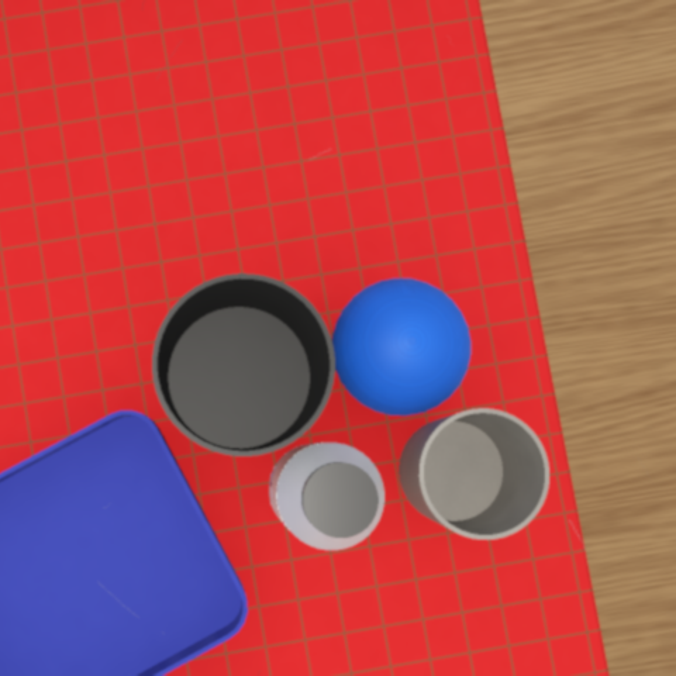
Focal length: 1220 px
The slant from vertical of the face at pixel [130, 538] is 90 deg.
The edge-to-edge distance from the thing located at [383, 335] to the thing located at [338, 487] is 0.024 meters.
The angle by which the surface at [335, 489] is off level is 0 deg.
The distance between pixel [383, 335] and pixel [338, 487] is 0.100 meters.
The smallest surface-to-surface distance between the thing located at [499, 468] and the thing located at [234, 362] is 0.050 meters.
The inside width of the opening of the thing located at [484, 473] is 0.054 meters.
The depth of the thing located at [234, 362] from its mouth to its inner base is 0.096 meters.
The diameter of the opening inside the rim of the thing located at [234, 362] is 0.074 meters.
